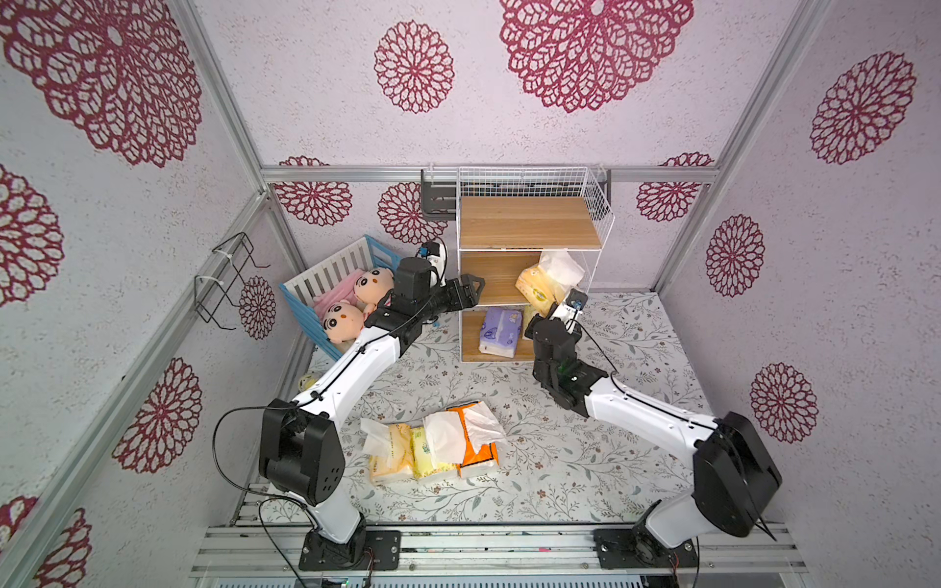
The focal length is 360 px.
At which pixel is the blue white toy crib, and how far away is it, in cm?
(303, 289), 100.6 cm
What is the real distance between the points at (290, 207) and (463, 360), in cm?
66.0
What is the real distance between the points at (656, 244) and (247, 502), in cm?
132.9
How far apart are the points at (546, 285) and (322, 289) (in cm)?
65.4
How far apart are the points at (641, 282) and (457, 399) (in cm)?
77.6
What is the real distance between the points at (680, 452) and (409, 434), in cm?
58.7
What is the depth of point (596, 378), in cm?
62.6
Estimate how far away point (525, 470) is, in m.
0.868
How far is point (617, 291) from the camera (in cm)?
125.0
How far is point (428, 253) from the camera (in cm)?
72.1
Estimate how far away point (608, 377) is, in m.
0.605
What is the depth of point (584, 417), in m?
0.622
